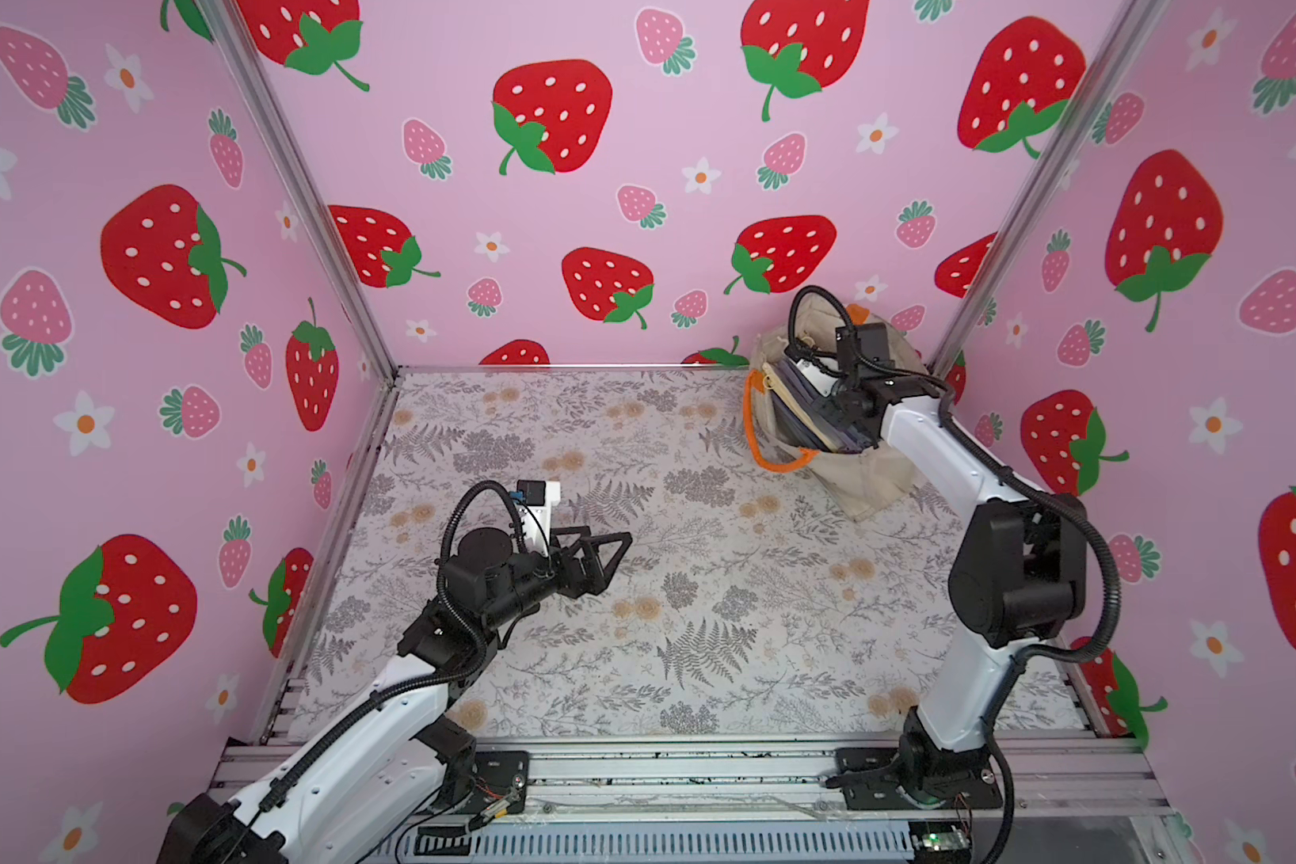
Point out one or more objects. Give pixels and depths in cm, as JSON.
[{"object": "aluminium front rail", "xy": [1057, 803], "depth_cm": 74.5}]
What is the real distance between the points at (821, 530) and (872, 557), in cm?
9.0
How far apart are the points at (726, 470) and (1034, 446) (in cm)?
52.7
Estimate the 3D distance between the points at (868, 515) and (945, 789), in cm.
42.4
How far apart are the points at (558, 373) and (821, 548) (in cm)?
63.0
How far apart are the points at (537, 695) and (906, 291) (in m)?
0.984
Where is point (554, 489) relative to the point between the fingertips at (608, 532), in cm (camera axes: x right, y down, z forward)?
-6.5, -6.5, -5.9
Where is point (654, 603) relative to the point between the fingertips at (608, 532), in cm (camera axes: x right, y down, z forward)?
6.6, 13.9, 14.3
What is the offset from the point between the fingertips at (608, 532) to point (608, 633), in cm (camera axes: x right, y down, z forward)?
-0.5, 17.6, 11.4
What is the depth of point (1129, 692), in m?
0.790
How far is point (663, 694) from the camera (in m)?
0.830
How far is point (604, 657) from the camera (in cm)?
86.0
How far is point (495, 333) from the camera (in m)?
1.198
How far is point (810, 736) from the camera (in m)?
0.803
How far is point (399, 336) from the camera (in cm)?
120.5
